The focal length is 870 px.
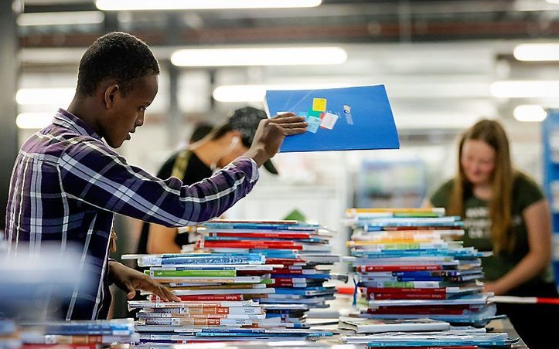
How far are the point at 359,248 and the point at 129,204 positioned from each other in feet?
3.53

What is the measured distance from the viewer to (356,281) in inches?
121

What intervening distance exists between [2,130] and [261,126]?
14.2 ft

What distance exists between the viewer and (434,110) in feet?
48.0

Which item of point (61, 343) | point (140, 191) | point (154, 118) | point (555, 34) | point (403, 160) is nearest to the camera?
point (61, 343)

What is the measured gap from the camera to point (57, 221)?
2.35 metres

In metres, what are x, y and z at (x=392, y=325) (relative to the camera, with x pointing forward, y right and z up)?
(2.64, 0.34, -0.46)

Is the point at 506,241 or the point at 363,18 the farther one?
the point at 363,18

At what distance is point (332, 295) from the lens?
3144 mm

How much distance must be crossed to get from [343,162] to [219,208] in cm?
812

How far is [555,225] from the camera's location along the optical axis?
7147 mm

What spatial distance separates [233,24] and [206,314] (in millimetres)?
12433

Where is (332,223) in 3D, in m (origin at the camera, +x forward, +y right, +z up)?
(9.91, 0.61, -0.56)

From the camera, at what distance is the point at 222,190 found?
2.45 metres

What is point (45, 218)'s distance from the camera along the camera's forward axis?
2.34 meters

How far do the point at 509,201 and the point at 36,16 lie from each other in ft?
28.8

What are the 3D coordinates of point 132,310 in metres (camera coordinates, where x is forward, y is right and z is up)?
(2.87, -0.49, -0.45)

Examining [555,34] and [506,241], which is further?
[555,34]

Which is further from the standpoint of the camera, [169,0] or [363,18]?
[363,18]

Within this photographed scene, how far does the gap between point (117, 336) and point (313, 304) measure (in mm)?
1189

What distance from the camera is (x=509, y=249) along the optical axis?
453cm

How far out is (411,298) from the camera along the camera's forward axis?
300 cm

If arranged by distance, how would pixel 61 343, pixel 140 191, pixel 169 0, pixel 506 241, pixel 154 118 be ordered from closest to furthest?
pixel 61 343
pixel 140 191
pixel 506 241
pixel 169 0
pixel 154 118
